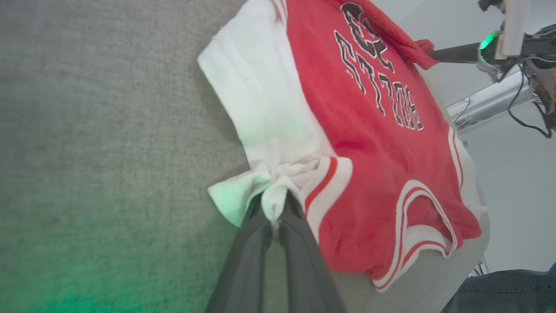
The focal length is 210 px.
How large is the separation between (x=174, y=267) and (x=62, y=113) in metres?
0.06

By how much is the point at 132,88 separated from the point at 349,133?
5.16 inches

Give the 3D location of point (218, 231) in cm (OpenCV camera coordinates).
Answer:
(-2.4, 3.3, 8.8)

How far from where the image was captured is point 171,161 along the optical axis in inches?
3.33

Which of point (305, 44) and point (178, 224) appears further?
point (305, 44)

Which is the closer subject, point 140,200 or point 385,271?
point 140,200

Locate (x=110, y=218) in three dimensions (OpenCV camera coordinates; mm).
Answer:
(-54, 22, 68)

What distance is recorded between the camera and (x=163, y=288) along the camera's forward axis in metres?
0.07

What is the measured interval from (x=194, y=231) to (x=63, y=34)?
0.09 metres

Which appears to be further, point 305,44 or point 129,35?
point 305,44

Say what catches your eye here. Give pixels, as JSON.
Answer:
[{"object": "garment", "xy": [369, 153]}]

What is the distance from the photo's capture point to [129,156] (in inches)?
2.99

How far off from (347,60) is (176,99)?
0.16 m

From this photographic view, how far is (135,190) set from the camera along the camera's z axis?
75 mm

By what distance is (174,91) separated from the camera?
0.09m

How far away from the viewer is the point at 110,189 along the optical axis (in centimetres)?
7.0

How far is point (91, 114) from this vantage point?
71 millimetres

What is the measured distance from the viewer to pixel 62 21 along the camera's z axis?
0.238 ft
